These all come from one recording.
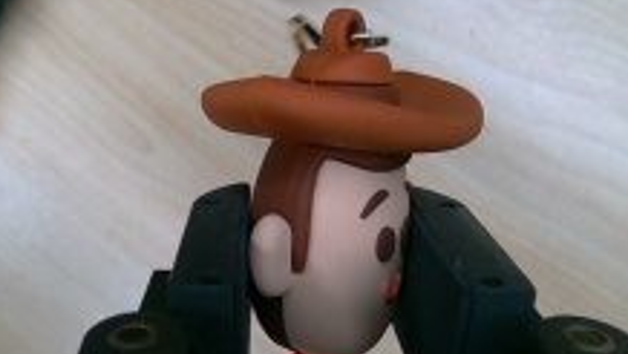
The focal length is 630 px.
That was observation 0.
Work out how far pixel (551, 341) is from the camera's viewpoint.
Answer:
7.3 cm
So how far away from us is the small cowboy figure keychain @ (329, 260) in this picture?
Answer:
9.0 cm
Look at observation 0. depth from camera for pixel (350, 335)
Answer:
9.3 cm
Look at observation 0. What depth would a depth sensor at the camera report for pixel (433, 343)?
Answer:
8.5 cm
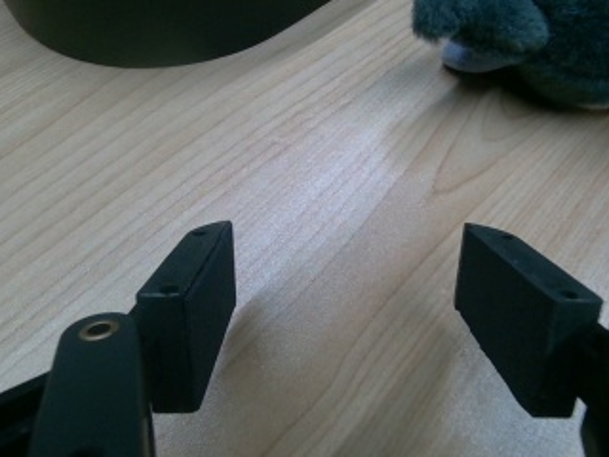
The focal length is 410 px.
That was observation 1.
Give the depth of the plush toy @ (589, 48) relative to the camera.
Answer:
12.1 cm
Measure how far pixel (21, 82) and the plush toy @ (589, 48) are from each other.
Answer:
19.6 cm
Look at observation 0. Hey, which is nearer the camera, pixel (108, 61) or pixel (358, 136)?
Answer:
pixel (358, 136)
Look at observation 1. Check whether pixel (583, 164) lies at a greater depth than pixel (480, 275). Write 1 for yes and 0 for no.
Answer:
1
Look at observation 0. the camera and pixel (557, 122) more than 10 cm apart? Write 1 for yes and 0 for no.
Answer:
1
